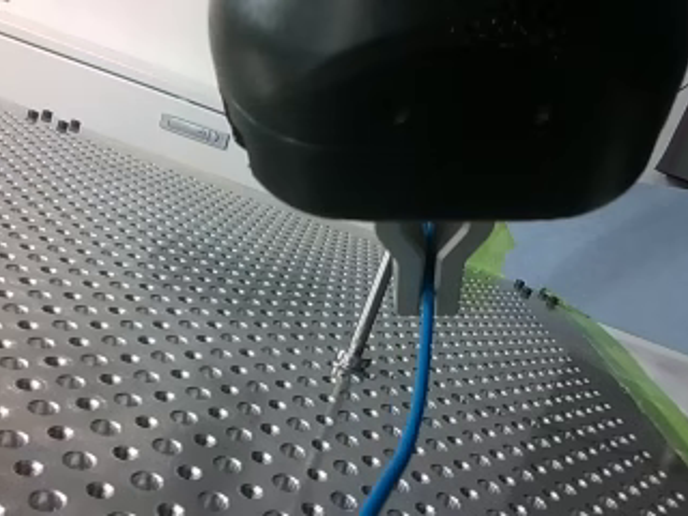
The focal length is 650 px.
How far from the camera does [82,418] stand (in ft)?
0.691

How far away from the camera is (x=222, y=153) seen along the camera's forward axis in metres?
1.154

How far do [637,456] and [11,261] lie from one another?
329mm

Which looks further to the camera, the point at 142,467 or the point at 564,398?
the point at 564,398

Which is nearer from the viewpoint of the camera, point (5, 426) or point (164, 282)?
point (5, 426)

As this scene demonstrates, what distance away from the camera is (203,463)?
0.684 feet

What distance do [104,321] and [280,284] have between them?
150 mm

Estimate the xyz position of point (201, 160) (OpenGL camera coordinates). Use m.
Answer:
(-0.248, 0.170, -1.158)

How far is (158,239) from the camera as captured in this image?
1.371 ft

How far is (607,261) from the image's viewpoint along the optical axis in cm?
96.2

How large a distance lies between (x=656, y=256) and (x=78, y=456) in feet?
3.168

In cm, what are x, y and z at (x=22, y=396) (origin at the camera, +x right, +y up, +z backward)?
(-10.1, -4.4, -21.1)

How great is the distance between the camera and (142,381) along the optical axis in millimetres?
249

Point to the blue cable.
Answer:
(418, 400)

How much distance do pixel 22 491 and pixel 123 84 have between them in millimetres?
1069

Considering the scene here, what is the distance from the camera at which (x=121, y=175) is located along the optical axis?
21.79 inches

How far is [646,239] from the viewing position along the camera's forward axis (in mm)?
1016
